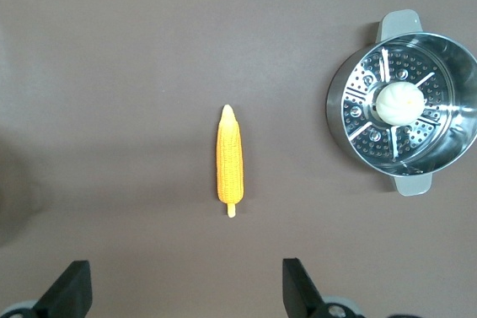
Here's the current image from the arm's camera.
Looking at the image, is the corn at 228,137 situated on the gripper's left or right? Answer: right
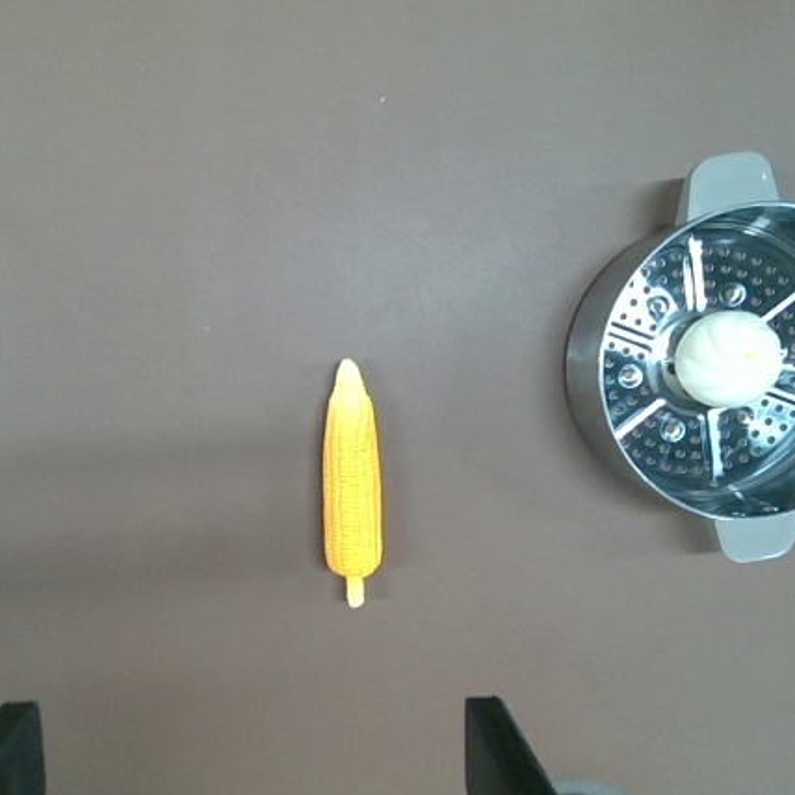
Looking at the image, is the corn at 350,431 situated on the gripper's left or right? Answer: right
